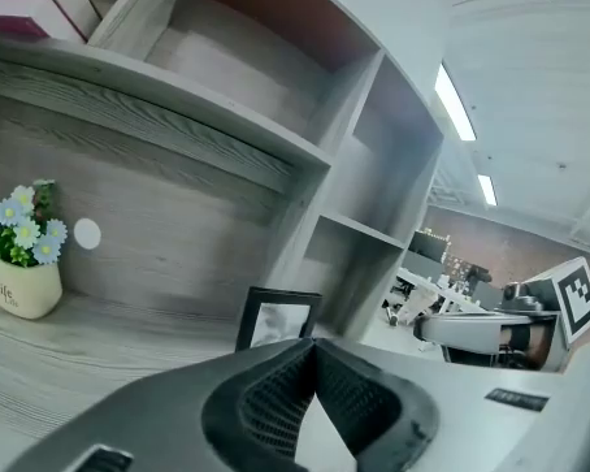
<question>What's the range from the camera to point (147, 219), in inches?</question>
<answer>It's roughly 11.2 in from the lens.</answer>
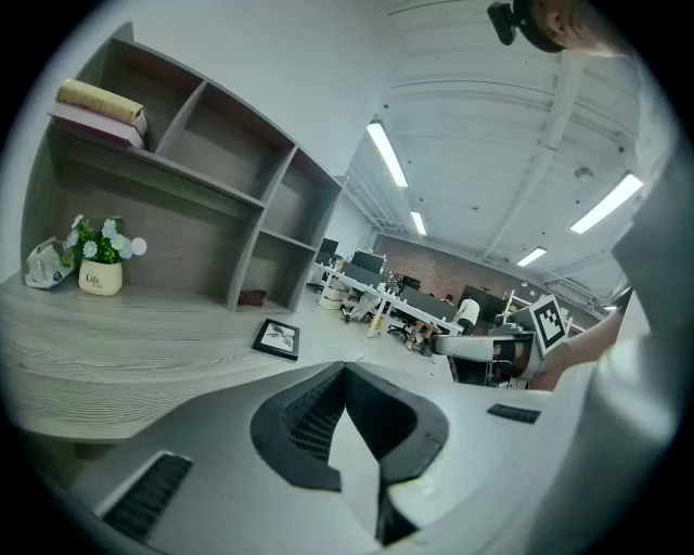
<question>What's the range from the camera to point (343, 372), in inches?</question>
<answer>It's roughly 3.8 in from the lens.</answer>
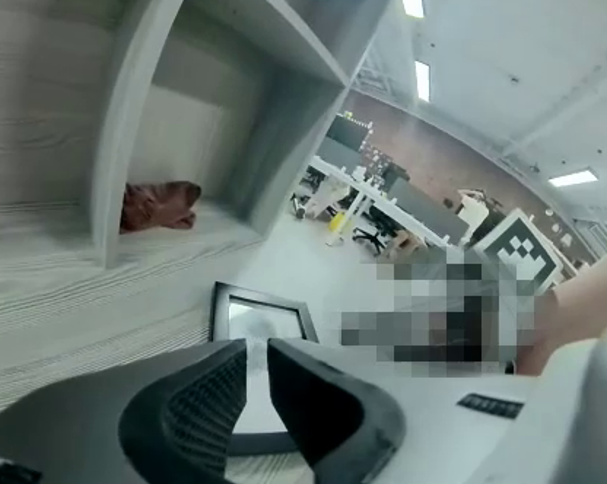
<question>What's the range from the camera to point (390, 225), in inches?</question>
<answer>It's roughly 124.5 in from the lens.</answer>
